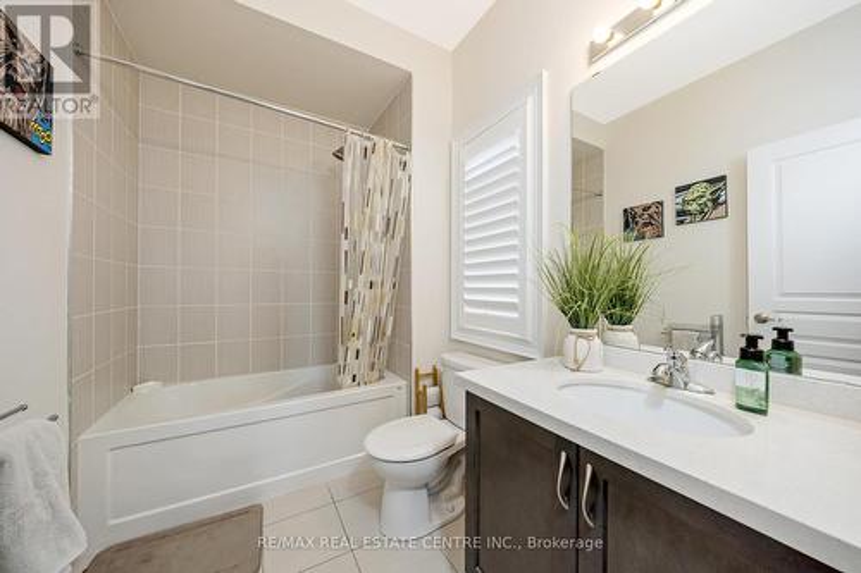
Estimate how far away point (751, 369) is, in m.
0.72
